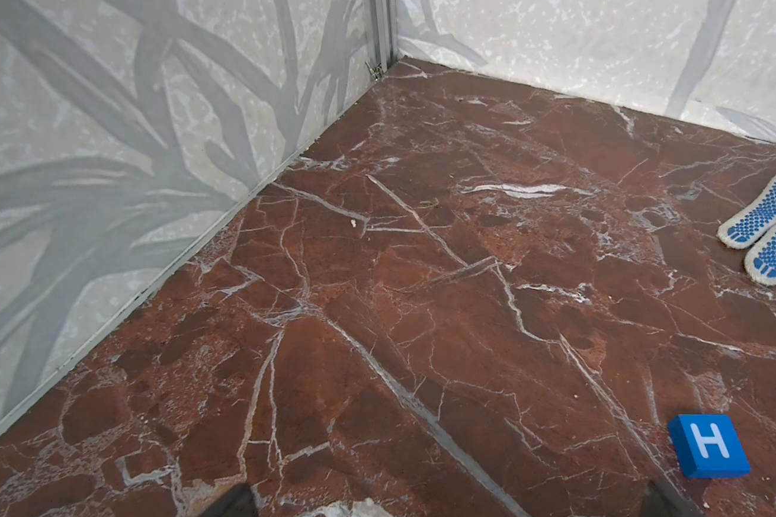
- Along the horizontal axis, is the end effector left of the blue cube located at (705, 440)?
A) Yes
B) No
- A
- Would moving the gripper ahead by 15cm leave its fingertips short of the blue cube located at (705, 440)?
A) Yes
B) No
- B
